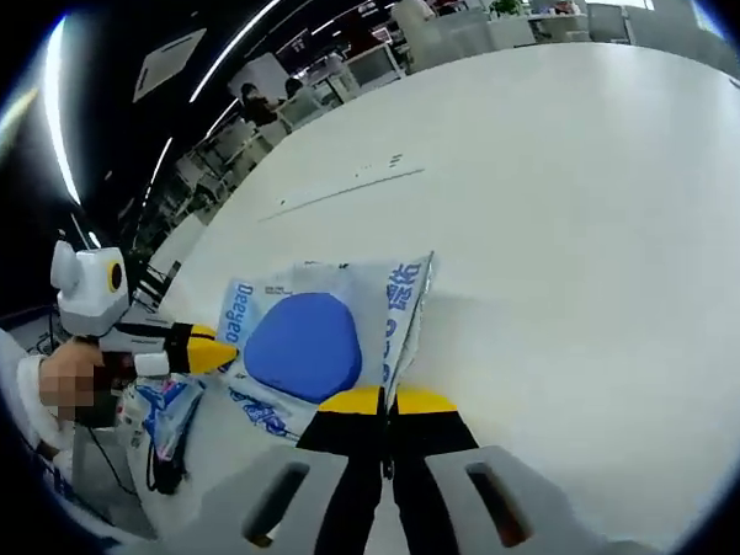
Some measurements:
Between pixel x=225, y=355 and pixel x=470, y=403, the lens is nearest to pixel x=470, y=403.
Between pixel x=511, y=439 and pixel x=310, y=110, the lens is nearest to pixel x=511, y=439.
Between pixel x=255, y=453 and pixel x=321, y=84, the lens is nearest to pixel x=255, y=453.
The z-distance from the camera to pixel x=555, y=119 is 17.6 cm.
